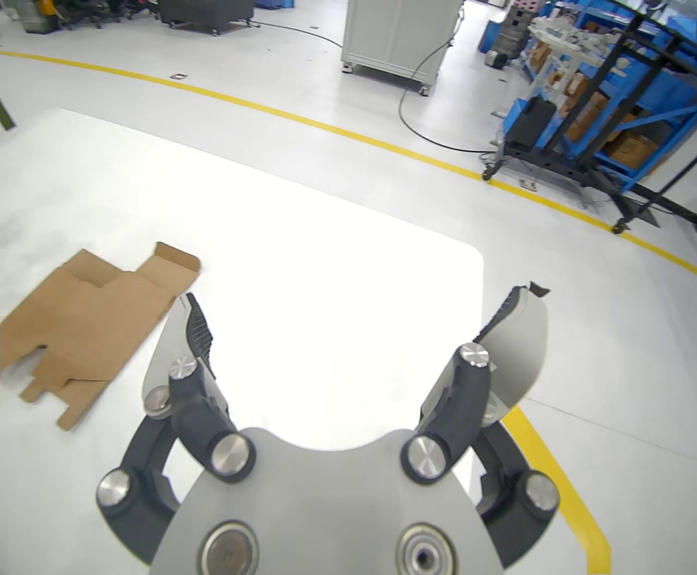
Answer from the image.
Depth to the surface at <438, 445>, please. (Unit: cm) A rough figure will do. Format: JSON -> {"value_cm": 6}
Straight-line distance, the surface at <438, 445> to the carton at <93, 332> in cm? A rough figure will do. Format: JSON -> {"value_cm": 38}
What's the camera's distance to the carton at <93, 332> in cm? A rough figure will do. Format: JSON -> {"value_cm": 29}
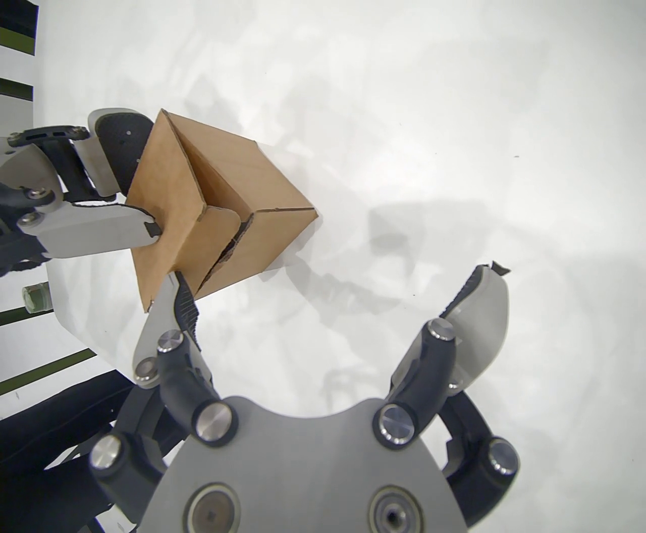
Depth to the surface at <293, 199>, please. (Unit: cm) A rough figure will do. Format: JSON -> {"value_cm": 18}
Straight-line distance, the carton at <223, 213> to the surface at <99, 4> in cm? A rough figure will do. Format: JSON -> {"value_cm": 36}
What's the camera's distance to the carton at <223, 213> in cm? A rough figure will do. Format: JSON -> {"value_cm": 12}
